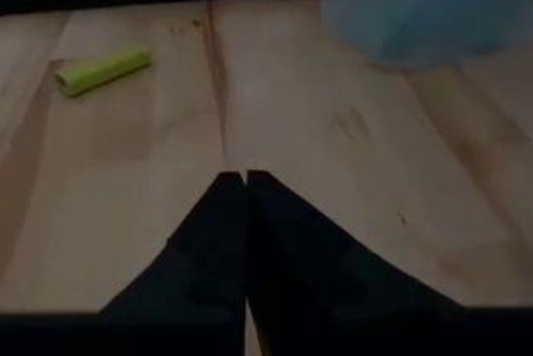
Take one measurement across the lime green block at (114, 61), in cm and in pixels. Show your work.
Real span ≈ 7.7 cm
Edge pixels: (59, 85), (148, 48)
Apparent span = √((148 − 59)² + (85 − 48)²) = 96 px
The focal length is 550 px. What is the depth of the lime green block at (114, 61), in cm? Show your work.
Distance from the camera = focal length × real span ÷ apparent span = 550 × 7.7 ÷ 96 = 44.1 cm
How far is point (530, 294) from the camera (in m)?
0.233
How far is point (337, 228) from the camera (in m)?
0.079
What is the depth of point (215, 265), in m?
0.067
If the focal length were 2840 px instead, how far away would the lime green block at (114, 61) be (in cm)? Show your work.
Distance from the camera = focal length × real span ÷ apparent span = 2840 × 7.7 ÷ 96 = 227.8 cm
